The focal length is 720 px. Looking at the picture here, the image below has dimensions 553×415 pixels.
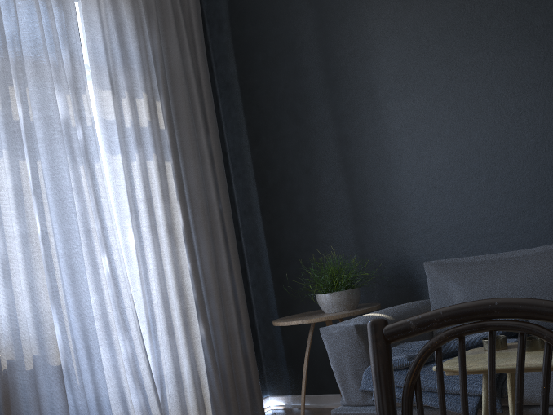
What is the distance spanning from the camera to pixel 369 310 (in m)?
3.72

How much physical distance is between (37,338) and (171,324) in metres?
0.81

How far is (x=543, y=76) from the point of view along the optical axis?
11.7 ft

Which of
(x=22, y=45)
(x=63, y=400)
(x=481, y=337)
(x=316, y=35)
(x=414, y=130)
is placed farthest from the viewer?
(x=316, y=35)

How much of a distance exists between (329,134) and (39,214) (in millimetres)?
1786

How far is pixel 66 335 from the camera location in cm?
331

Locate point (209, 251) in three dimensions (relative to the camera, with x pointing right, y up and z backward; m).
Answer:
(-0.39, -0.26, -4.19)

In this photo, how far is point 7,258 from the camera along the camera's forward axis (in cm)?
317

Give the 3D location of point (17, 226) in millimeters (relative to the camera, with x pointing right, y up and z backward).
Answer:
(-1184, -86, -3284)

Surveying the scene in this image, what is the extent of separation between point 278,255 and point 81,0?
75.0 inches

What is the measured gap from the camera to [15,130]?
3.32 m

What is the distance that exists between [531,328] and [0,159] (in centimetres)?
288

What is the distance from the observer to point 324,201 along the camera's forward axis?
4.36 m

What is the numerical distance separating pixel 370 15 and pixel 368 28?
0.07 metres

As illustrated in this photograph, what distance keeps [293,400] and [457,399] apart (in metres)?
1.91

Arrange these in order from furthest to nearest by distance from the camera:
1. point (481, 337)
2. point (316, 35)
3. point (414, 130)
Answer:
point (316, 35), point (414, 130), point (481, 337)

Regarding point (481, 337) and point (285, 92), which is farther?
point (285, 92)

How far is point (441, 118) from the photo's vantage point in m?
3.89

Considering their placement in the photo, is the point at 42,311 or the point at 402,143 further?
the point at 402,143

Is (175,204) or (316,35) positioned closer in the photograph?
(175,204)

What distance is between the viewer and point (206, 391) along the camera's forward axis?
13.0ft

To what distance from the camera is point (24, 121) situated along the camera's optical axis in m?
3.37

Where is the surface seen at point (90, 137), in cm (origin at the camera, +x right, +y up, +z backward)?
(-94, 35, -365)
